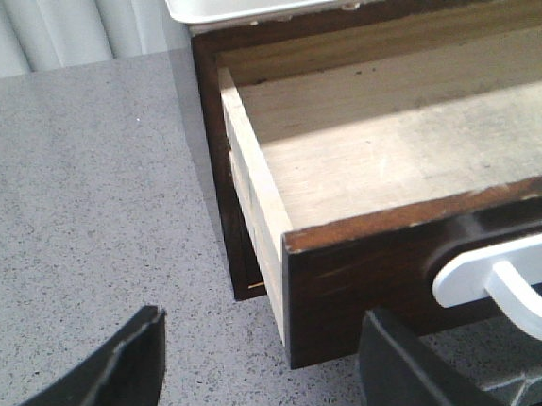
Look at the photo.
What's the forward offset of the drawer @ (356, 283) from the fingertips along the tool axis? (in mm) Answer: About 51 millimetres
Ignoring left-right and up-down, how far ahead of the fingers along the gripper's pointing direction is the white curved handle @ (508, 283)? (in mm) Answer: About 49 millimetres
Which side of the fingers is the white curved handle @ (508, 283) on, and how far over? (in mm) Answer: 89 millimetres to the right
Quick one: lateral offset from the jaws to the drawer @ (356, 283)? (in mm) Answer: 35 millimetres to the right
